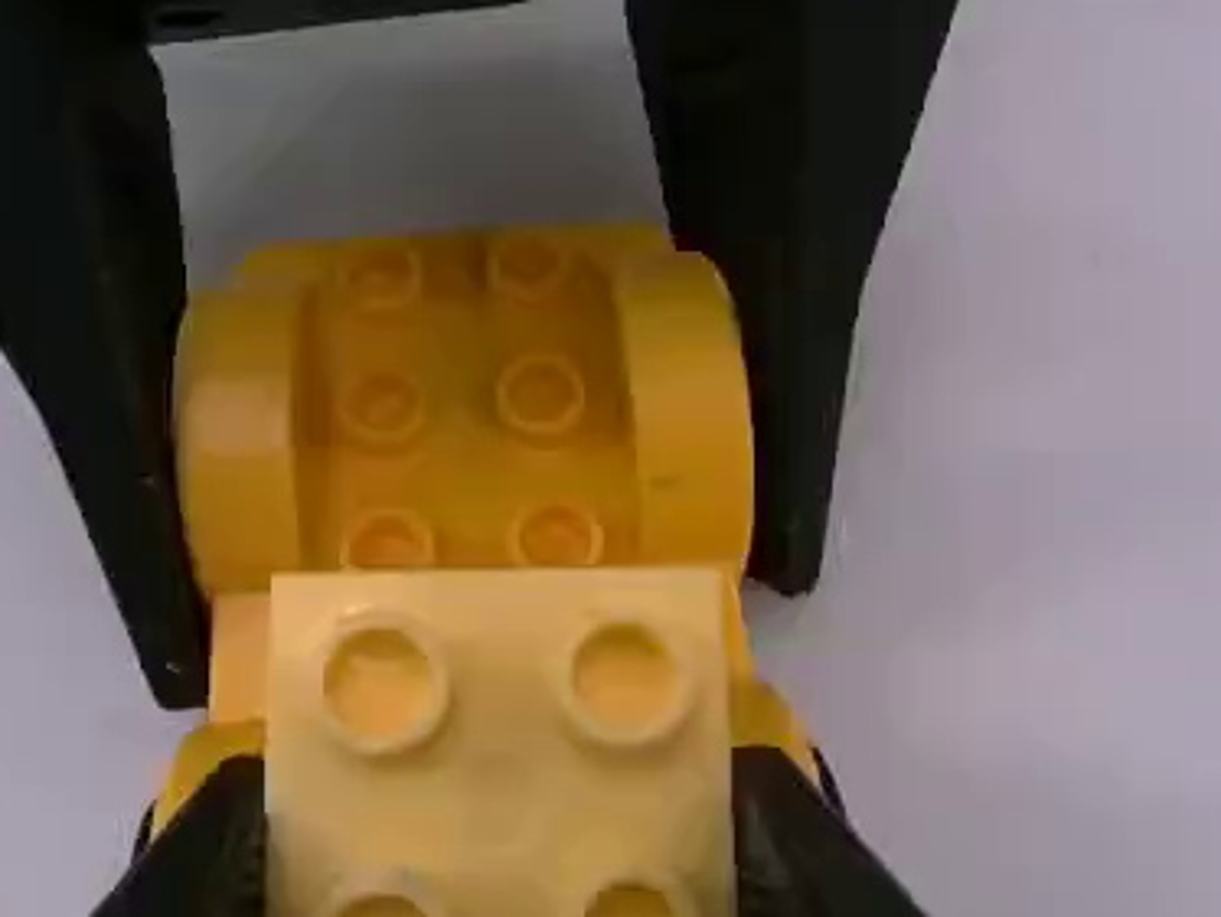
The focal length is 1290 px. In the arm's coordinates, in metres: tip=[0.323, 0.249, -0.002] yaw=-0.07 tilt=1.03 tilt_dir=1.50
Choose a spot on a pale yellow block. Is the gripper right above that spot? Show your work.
Pale yellow block: pixel (507, 850)
Spot straight below the gripper: (519, 827)
Gap right in the picture: about -0.001 m
Gap up in the picture: about -0.003 m
Picture right, in the arm's axes = (cos(yaw), sin(yaw)) = (cos(-0.07), sin(-0.07)) = (0.998, -0.070)
Picture up, in the arm's axes = (-sin(yaw), cos(yaw)) = (0.070, 0.998)
Move = gap right * picture right + gap up * picture up = -0.001 * (0.998, -0.070) + (-0.003) * (0.070, 0.998) = (-0.001, -0.003) m
Target = tip + move = (0.323, 0.249) + (-0.001, -0.003) = (0.322, 0.246) m
Length of the move = sqrt((-0.001)^2 + (-0.003)^2) = 0.003 m
Lined up (within 0.02 m)? 0.003 < 0.02, so yes
